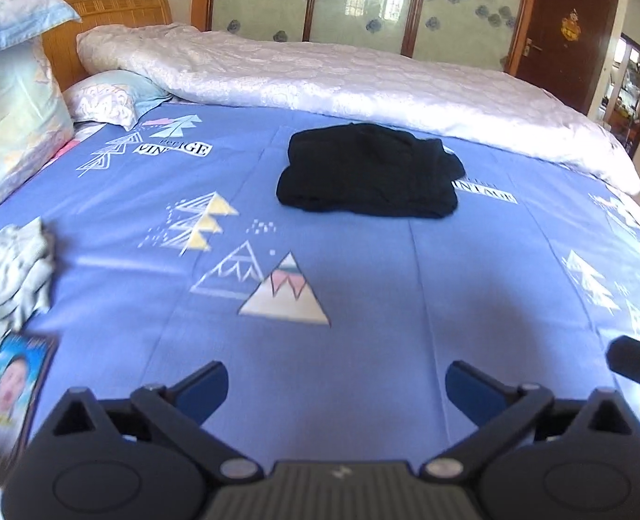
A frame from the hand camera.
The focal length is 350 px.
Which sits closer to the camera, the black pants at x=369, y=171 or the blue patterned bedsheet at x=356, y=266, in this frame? the blue patterned bedsheet
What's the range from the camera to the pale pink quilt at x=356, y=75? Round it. 0.91 m
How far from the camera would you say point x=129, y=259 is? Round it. 0.37 m
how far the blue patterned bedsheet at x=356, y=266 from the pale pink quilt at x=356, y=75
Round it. 0.75 m
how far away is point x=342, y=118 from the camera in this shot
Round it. 0.80 m
